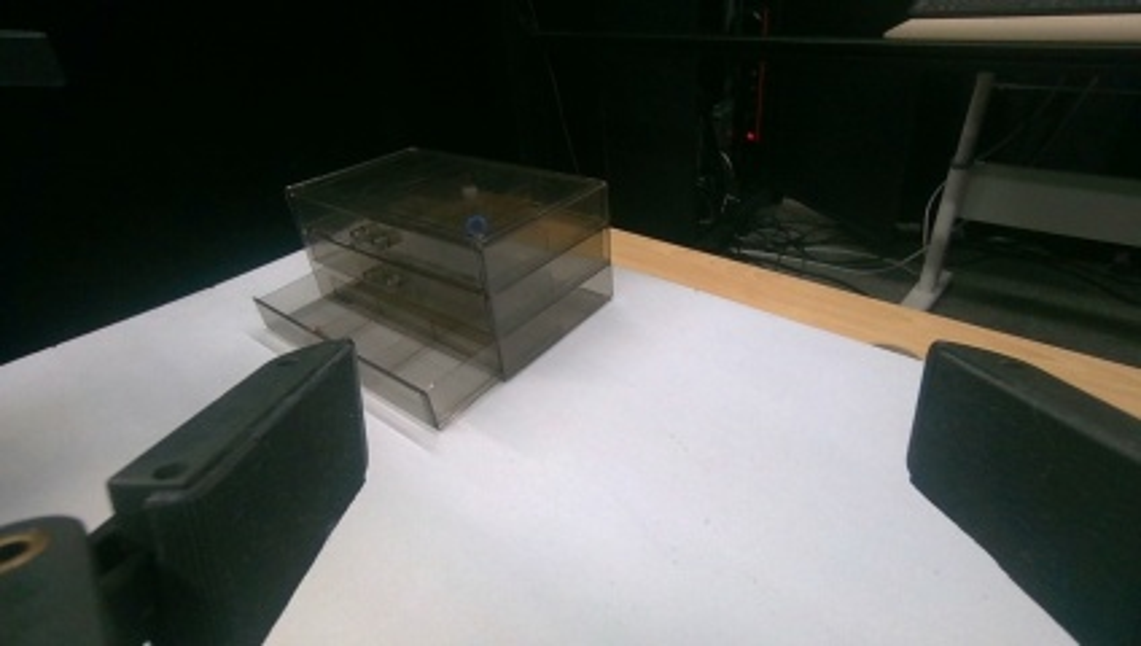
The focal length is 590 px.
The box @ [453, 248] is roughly twenty-four centimetres across.
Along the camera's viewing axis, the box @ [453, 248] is thirty-seven centimetres out.
